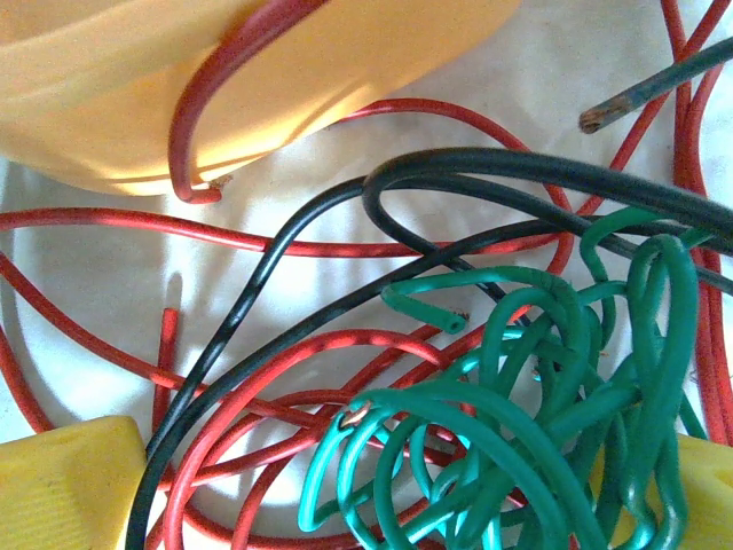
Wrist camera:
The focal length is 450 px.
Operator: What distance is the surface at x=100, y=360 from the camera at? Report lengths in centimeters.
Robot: 10.5
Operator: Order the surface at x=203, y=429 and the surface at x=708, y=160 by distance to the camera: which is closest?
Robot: surface at x=203, y=429
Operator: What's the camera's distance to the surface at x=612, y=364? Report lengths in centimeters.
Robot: 10.8
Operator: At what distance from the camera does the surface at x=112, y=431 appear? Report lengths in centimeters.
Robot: 8.5
